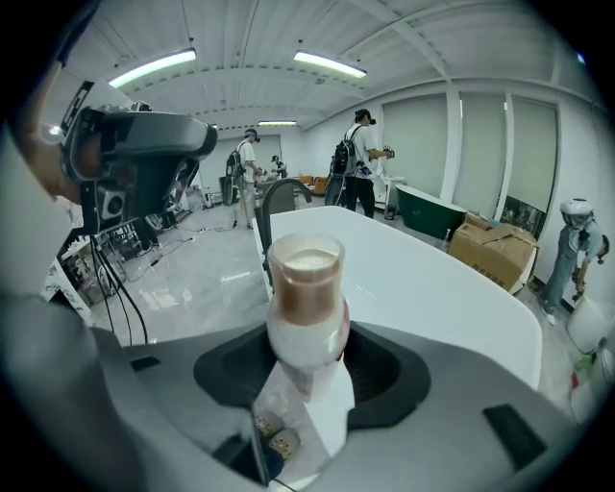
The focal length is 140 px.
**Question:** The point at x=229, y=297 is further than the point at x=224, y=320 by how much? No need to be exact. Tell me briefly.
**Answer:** 21 cm behind.

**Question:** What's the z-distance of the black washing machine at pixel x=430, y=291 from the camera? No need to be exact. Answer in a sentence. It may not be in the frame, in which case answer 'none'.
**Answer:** none

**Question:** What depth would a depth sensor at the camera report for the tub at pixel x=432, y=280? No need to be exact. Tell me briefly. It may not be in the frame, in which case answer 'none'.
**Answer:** About 54 cm from the camera.

